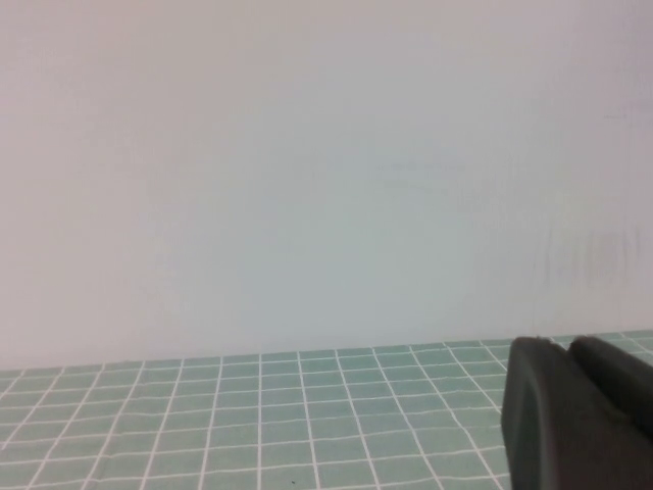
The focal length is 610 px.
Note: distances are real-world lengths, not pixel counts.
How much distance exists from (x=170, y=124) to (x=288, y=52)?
14.6 centimetres

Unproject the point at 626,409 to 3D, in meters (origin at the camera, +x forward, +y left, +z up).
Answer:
(0.085, -0.042, -0.022)

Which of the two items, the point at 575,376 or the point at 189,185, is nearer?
the point at 575,376

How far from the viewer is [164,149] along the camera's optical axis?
26.42 inches

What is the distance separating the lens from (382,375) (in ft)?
2.294

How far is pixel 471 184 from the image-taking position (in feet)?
2.364

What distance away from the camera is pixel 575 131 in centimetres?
71.2

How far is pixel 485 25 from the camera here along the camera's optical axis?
657mm

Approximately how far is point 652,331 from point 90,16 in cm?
75.8

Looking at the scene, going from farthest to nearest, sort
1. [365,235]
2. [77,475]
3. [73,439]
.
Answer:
[365,235]
[73,439]
[77,475]

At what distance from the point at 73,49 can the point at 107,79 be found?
41mm

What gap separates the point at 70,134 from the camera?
0.657 meters

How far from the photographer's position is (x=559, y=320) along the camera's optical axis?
2.609ft

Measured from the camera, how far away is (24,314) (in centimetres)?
72.8

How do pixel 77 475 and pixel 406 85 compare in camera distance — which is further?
pixel 406 85

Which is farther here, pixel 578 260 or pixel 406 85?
pixel 578 260

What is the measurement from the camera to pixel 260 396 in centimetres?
66.1

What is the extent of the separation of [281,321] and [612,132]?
0.448m

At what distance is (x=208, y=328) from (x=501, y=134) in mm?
414

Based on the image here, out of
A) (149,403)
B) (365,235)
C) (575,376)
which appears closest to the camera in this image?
(575,376)

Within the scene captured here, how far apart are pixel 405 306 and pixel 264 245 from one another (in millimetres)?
193

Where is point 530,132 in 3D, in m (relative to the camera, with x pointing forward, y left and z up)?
(0.706, -0.236, 0.138)

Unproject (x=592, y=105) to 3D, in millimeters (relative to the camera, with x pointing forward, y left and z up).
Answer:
(703, -305, 167)
